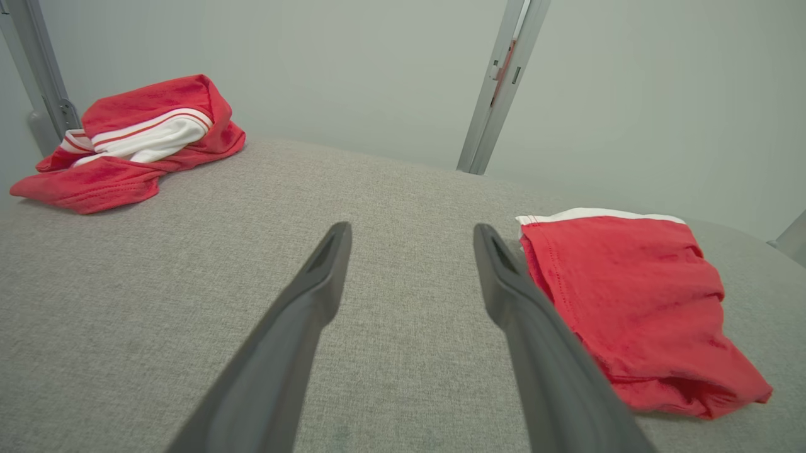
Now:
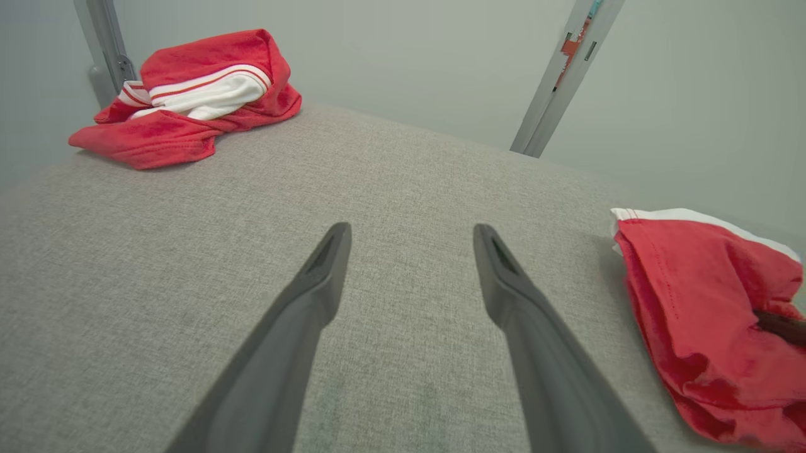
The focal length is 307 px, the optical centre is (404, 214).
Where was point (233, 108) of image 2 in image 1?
[175, 149]
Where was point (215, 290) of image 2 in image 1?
[158, 319]
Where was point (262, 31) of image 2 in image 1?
[201, 76]
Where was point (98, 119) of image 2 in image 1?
[40, 168]
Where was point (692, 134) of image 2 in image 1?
[612, 142]
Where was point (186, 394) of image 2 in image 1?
[133, 413]
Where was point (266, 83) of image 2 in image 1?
[207, 124]
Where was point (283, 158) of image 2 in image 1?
[226, 192]
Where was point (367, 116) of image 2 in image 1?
[311, 147]
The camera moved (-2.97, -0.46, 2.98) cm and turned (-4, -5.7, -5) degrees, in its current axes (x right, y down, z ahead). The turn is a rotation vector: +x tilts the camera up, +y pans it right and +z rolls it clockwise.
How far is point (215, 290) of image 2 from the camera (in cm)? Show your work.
Same point in image 1: (158, 319)
Lens distortion: too large to triangulate
Depth ≈ 17.6 cm
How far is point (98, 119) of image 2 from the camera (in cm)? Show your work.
Same point in image 1: (40, 168)
Lens distortion: too large to triangulate
Depth ≈ 30.1 cm
